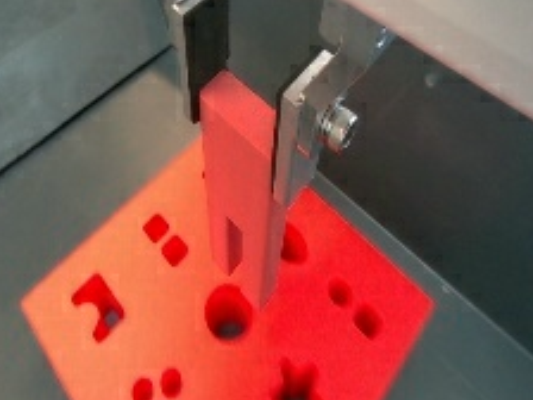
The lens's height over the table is 30.6cm.
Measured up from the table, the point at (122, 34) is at 2.9cm.
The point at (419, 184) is 4.9cm above the table.
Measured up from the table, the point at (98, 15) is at 4.8cm.
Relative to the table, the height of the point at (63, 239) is 0.0cm.
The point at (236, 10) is 7.6cm above the table.
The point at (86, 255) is 4.9cm above the table.
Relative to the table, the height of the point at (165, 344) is 5.0cm.
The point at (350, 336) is 4.9cm above the table.
